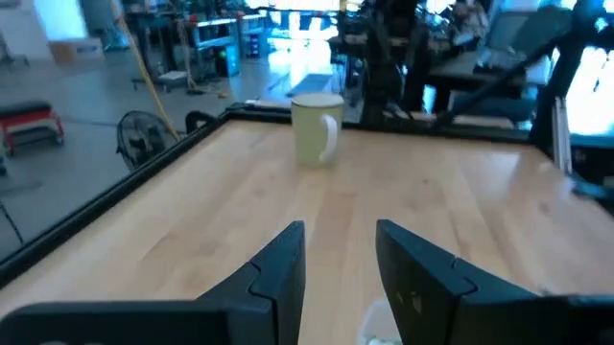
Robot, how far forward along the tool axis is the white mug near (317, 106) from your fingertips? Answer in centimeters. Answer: approximately 43.0cm
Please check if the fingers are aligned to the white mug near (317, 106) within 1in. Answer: yes
